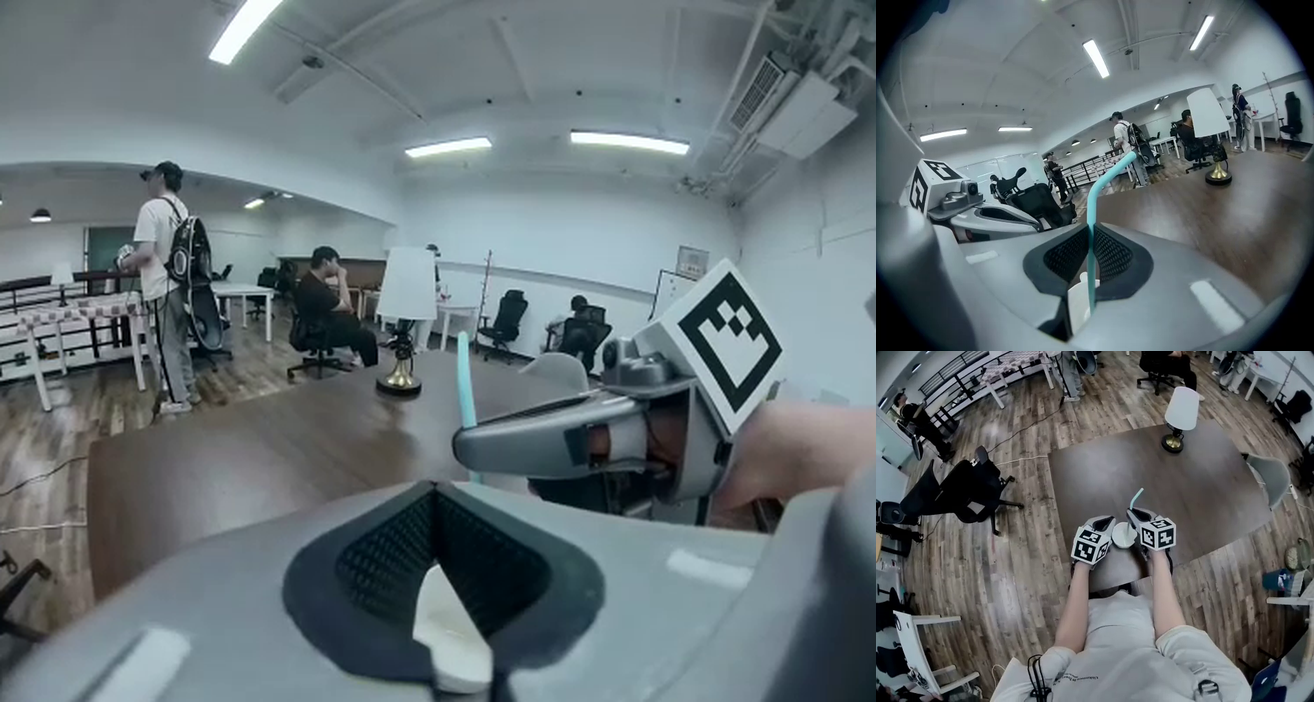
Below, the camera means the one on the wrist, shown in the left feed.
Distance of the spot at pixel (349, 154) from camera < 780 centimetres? yes
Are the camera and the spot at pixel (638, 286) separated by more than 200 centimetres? yes
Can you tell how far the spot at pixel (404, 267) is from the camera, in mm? I'd estimate 623 millimetres.
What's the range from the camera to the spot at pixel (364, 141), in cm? I'd estimate 358.3 centimetres.
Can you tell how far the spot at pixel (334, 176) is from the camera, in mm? Around 3487 millimetres.
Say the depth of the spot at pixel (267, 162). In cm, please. The camera is 262.5 centimetres from the spot at pixel (267, 162).
